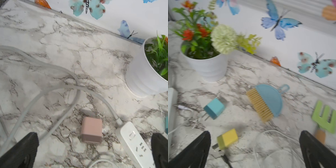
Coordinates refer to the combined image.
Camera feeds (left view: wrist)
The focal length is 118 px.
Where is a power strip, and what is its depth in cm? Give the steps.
Pixel: (134, 143)
Edge pixels: (127, 155), (146, 143)
Apparent size = sqrt((146 - 127)**2 + (155 - 143)**2) = 22 px
Real size ~ 4.7 cm
Depth = focal length * real size / apparent size = 118 * 4.7 / 22 = 25.2 cm
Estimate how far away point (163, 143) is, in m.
0.079
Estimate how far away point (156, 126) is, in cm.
31.9
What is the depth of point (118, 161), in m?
0.253
